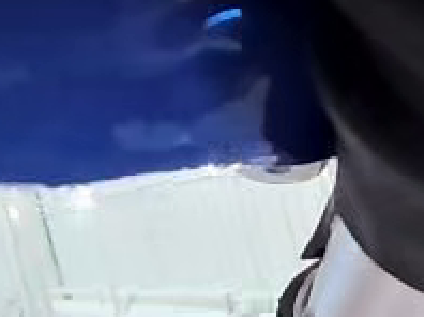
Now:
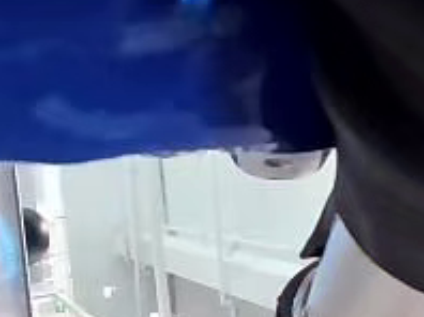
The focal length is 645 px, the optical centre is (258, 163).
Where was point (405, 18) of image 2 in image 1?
on the gripper
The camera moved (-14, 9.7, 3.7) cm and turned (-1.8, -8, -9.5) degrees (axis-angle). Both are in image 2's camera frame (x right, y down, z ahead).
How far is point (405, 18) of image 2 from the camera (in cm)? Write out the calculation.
In image 1: it moves with the camera, so can't triangulate
Depth by eye ~ 7.0 cm
